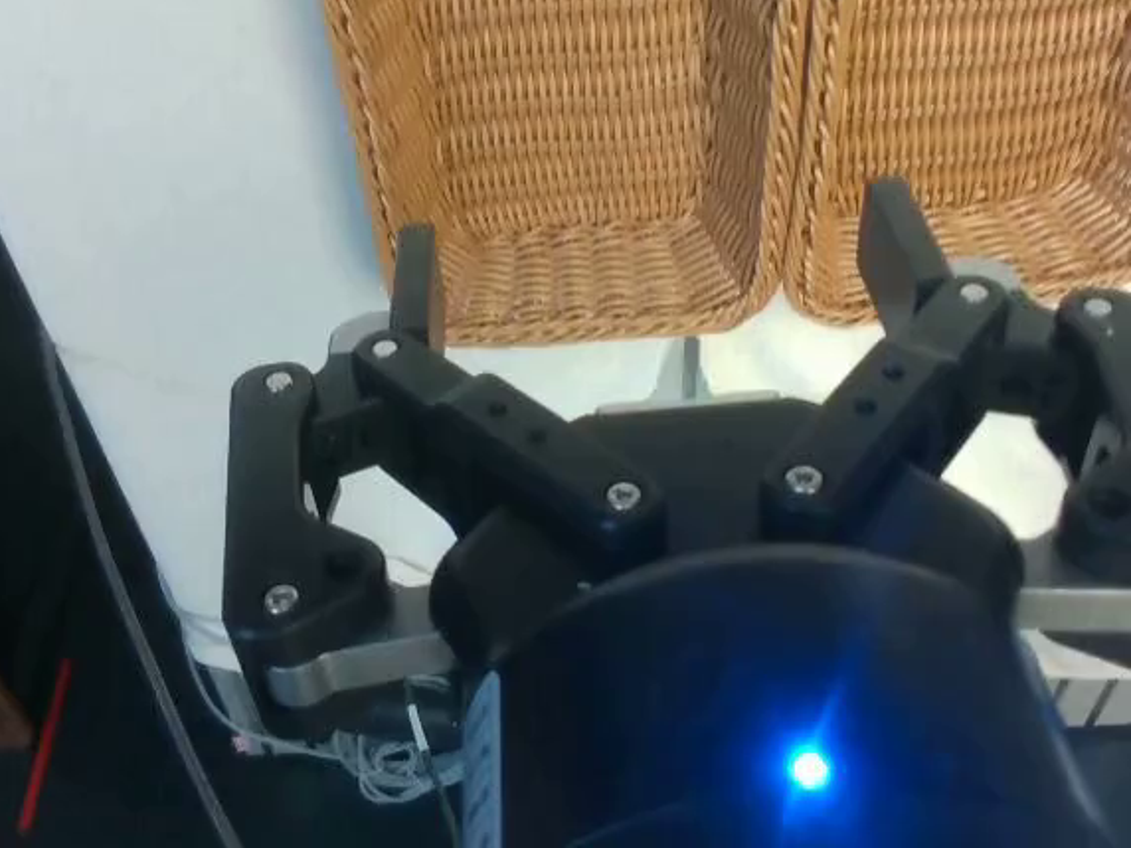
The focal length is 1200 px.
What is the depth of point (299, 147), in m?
0.62
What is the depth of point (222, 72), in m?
0.59
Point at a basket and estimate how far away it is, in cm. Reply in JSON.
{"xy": [570, 72], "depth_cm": 57.6}
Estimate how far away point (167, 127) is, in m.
0.61
